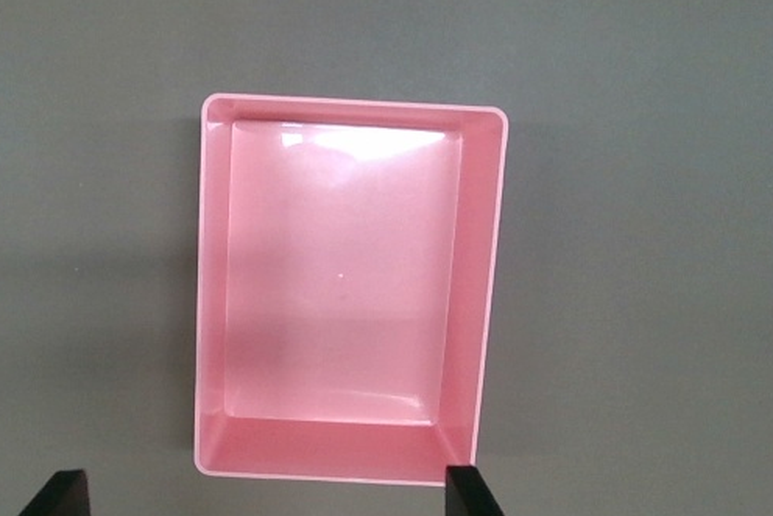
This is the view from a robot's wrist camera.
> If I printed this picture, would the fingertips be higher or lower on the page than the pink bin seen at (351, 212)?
Lower.
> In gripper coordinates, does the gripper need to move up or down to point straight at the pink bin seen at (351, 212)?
Up.
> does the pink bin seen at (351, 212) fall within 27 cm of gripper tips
No.
